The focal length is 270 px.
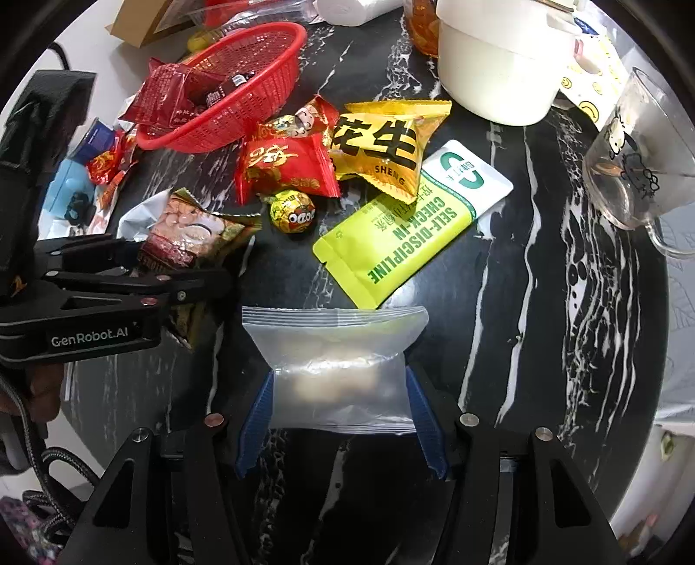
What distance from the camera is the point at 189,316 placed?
0.141 m

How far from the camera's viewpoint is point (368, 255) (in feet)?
0.481

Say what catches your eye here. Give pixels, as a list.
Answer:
- clear zip bag (335, 370)

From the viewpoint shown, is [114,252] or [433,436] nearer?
[433,436]

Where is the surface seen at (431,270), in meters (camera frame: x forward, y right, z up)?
(0.145, 0.050, 0.015)

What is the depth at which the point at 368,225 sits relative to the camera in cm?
14.8

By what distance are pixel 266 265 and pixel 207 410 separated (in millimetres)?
110

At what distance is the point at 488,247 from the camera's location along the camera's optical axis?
140 mm

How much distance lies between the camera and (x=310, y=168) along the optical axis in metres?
0.144

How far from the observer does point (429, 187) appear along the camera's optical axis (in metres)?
0.144

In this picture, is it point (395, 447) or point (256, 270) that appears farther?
point (256, 270)

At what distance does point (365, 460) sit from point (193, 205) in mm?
180

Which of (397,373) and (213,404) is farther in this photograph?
(213,404)

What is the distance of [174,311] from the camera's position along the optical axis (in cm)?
13.0

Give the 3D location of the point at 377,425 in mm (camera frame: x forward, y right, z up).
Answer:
(133, 19, -70)

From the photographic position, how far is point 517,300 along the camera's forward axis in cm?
13.2

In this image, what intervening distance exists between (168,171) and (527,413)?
363 mm

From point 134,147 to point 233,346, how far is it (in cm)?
29.1
